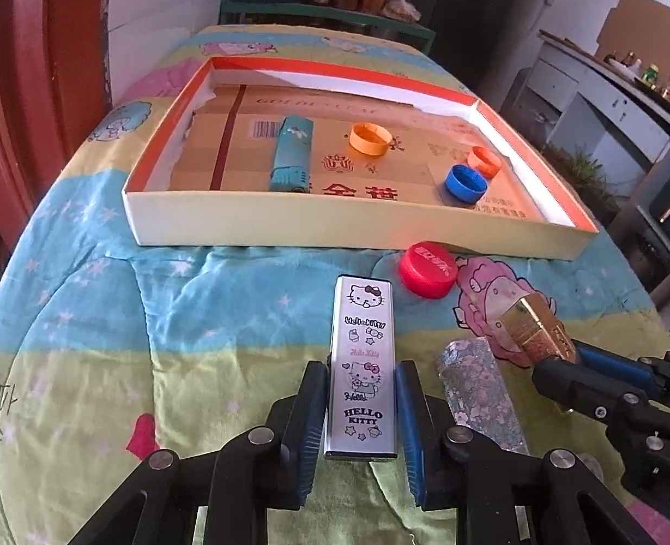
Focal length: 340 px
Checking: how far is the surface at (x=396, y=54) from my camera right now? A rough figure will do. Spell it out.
Five hundred fifty-five millimetres
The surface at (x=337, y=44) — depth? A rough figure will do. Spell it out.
Five hundred sixteen millimetres
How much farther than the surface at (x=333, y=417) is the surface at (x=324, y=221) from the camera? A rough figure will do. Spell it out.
Forty-eight millimetres
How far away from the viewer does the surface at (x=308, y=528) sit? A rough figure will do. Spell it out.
Eighty-nine millimetres
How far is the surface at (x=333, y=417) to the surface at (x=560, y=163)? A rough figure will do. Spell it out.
One thousand five hundred fifty-three millimetres
